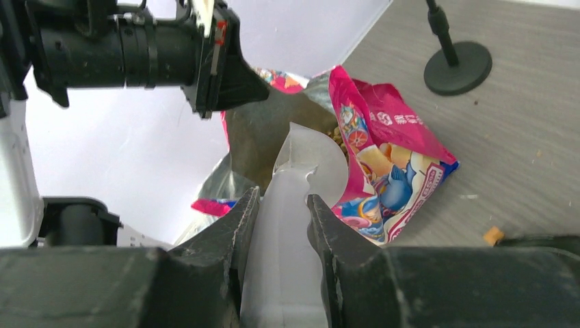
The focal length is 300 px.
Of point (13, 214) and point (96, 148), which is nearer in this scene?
point (13, 214)

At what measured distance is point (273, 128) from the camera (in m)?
0.341

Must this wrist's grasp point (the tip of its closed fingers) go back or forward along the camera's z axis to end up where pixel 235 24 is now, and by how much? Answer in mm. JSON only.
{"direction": "forward", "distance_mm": 102}

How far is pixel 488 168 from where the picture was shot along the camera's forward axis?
17.66 inches

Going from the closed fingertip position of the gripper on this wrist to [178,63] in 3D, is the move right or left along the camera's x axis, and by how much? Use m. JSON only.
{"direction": "left", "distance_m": 0.093}

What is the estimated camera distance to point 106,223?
389 millimetres

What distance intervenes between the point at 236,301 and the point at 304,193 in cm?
7.7

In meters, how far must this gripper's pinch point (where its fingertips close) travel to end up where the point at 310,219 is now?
0.027

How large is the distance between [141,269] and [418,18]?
2.463ft

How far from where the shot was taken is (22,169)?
0.264 metres

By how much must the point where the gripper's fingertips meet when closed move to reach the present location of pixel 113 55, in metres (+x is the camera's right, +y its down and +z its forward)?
(-0.130, -0.099, 0.070)

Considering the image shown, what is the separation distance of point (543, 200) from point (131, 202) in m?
0.825

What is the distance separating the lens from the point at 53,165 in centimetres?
60.9

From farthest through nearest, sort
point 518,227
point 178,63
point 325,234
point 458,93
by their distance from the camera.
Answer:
point 458,93 > point 518,227 > point 178,63 > point 325,234

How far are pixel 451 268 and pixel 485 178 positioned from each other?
0.498 m

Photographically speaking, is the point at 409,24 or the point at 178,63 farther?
the point at 409,24

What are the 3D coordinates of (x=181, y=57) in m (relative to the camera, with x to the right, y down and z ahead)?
(-0.093, -0.091, 0.248)

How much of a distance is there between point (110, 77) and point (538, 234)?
51.6 cm

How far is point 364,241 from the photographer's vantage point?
8.5 cm

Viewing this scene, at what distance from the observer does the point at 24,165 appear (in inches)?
10.49

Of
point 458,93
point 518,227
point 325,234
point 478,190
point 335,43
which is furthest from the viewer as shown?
point 335,43

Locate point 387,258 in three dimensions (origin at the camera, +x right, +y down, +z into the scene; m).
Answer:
(0.012, 0.012, 0.036)

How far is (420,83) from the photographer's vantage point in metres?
0.577

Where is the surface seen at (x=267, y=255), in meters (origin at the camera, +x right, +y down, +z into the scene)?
(-0.008, 0.032, 0.104)

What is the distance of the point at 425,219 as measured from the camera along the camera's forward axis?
47.9 cm

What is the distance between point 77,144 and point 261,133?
1.604ft
